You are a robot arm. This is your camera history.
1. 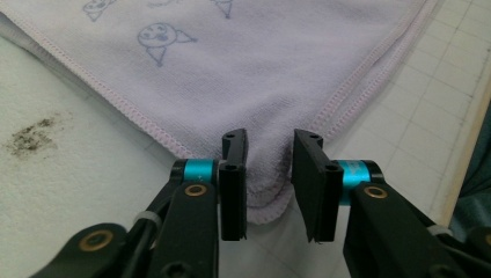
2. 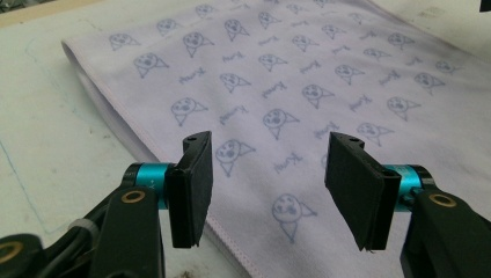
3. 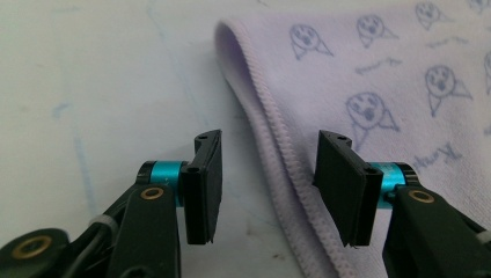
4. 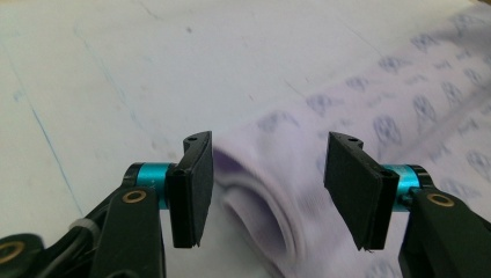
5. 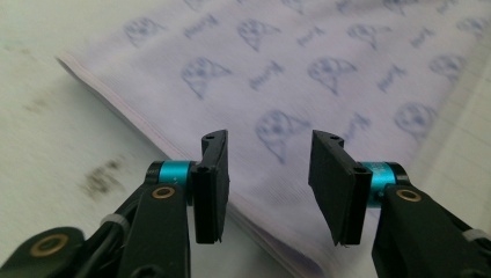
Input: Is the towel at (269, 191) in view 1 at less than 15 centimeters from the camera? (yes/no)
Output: Yes
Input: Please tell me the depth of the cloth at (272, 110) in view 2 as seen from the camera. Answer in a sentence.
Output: It's roughly 22.7 centimeters from the lens.
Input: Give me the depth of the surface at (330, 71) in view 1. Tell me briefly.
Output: 13.3 centimeters from the camera.
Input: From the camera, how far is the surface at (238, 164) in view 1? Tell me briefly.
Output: Close to 7.2 centimeters.
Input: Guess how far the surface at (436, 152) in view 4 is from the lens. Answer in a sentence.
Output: I'd say 22.3 centimeters.
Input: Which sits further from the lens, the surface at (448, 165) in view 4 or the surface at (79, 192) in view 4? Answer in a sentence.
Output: The surface at (448, 165) in view 4 is the farther one.
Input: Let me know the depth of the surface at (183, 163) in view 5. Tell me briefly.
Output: Roughly 8.4 centimeters from the viewpoint.
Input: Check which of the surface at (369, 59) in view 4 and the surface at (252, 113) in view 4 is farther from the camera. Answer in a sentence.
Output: My answer is the surface at (369, 59) in view 4.
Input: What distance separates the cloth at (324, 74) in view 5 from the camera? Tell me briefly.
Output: Maybe 17.8 centimeters.
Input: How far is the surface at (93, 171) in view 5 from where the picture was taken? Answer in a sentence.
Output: I'd estimate 13.5 centimeters.
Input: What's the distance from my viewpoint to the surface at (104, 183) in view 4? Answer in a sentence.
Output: It's roughly 15.2 centimeters from the lens.
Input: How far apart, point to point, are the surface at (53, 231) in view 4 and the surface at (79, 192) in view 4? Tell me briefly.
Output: About 2.3 centimeters, straight-line.
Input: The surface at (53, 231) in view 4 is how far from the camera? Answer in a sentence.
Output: It's 13.3 centimeters away.
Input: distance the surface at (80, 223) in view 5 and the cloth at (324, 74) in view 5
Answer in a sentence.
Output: The distance is about 17.1 centimeters.
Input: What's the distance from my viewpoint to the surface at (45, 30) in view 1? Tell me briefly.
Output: 14.4 centimeters, roughly.
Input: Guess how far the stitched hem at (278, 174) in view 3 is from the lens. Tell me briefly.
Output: About 9.2 centimeters from the camera.
